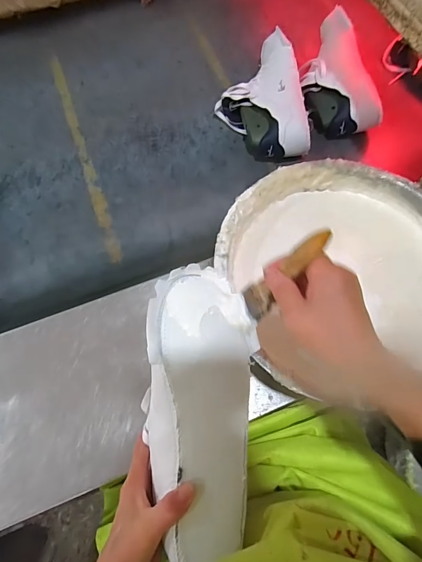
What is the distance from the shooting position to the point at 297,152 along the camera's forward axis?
63.3 cm

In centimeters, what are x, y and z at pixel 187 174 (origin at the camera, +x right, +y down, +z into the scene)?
(-4.3, -19.5, 65.3)

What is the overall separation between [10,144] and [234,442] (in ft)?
2.231

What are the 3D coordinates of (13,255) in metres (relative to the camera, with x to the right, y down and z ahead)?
(-0.330, -0.042, 0.593)

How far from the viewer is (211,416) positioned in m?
0.341

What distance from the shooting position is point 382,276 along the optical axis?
1.612 ft

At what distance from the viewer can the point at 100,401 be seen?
1.548 ft

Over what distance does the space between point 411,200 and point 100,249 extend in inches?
18.87

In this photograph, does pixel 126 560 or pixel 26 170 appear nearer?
pixel 126 560

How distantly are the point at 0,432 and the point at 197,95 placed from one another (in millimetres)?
693

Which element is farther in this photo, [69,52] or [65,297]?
[69,52]

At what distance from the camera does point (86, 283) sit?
0.572 m

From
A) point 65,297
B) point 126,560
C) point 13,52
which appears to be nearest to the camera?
point 126,560

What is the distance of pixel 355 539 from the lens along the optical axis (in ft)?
1.017

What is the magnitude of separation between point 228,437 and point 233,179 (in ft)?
1.506

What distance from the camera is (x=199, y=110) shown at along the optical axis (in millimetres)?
724

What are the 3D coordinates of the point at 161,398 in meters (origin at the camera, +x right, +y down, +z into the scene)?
(-0.047, 0.114, 0.342)

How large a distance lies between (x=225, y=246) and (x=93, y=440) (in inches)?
11.80

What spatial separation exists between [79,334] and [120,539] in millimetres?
264

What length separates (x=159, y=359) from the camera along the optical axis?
1.104ft

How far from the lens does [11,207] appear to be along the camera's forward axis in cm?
63.7

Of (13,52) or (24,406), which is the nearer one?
(24,406)

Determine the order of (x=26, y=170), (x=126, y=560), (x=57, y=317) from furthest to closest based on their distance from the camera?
(x=26, y=170) > (x=57, y=317) > (x=126, y=560)
